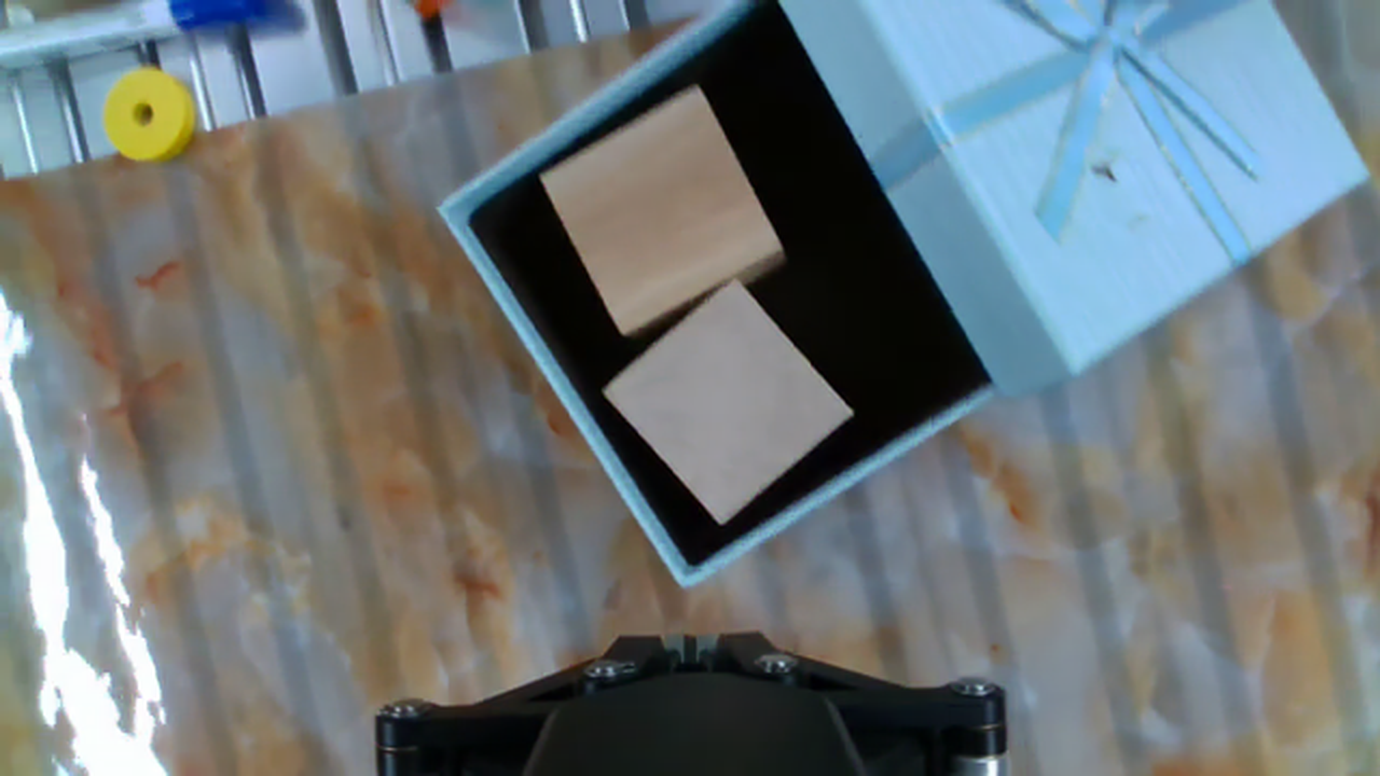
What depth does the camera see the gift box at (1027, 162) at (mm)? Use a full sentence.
From where the picture was taken, the gift box at (1027, 162) is about 275 mm away.
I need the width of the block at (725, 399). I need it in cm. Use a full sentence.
For the block at (725, 399), the width is 5.5 cm.
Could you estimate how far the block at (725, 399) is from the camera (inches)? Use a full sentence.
The z-distance from the camera to the block at (725, 399) is 12.4 in.
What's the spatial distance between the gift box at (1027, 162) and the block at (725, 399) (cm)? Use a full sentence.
The straight-line distance between the gift box at (1027, 162) and the block at (725, 399) is 11.4 cm.
